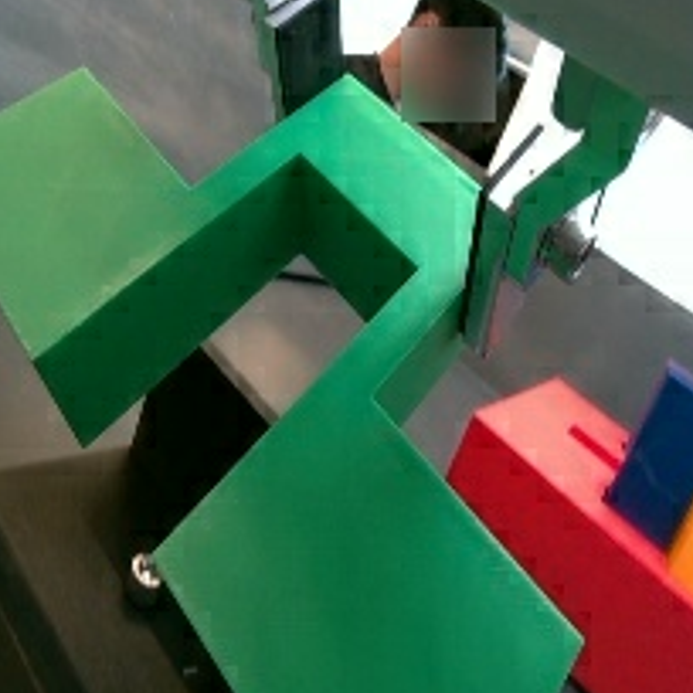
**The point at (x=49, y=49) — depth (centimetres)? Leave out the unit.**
31.0

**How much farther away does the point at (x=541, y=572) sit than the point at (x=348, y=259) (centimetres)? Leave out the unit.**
9.3

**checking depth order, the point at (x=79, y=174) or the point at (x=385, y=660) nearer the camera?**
point at (x=385, y=660)

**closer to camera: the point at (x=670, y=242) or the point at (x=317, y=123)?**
point at (x=317, y=123)

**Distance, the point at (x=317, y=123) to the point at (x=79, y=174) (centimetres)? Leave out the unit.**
6.2

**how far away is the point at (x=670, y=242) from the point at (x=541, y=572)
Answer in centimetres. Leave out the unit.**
47.1

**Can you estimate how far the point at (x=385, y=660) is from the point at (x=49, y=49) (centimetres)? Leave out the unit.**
33.1

